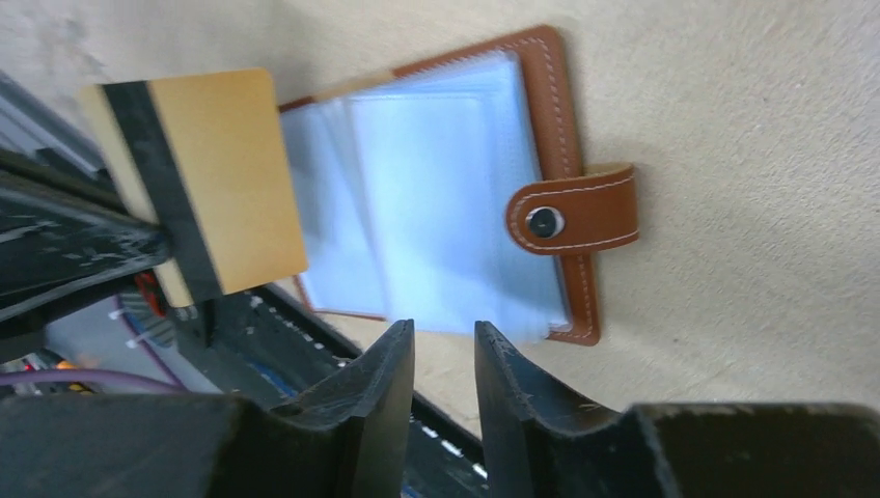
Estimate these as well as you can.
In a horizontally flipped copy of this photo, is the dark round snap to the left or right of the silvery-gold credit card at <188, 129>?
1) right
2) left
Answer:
2) left
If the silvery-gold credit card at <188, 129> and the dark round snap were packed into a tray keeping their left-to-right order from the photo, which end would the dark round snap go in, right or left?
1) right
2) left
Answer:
1) right
